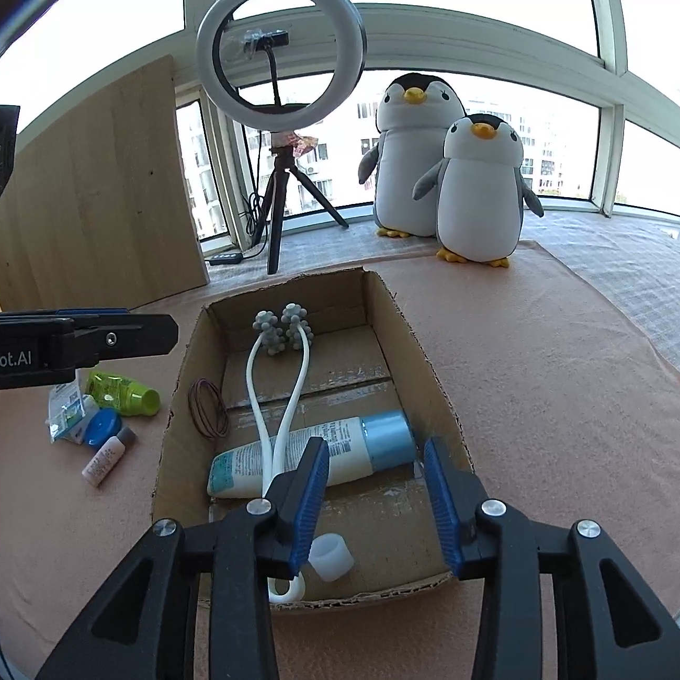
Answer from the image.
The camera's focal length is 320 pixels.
Input: To wedge a folded napkin into the gap between the blue cap seen at column 389, row 440 and the green tube, which side of the blue cap seen at column 389, row 440 should it go against, from the camera's view: left or right?
Output: Left.
Input: Which way does the small pink bottle seen at column 116, row 444 slide in the picture if it's pulled toward the blue cap seen at column 389, row 440, right or left?
Output: Right.
